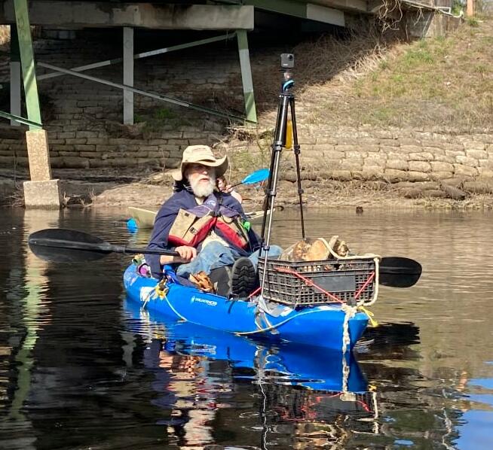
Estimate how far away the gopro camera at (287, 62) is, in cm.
850.0
